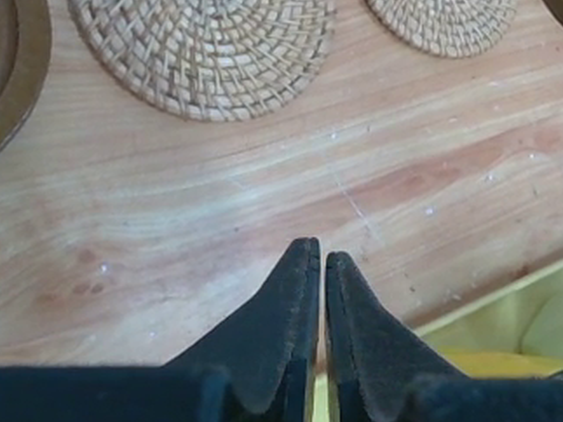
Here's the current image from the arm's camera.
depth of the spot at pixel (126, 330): 240 millimetres
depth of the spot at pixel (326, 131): 278 millimetres
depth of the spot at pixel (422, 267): 293 millimetres
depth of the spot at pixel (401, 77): 297 millimetres
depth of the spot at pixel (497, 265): 311 millimetres
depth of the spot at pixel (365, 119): 287 millimetres
